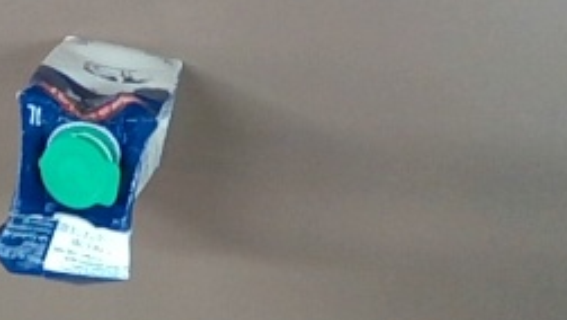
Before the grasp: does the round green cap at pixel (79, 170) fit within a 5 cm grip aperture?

Yes

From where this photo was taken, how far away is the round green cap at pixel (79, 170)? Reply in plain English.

The round green cap at pixel (79, 170) has a depth from the camera of 34.1 cm.

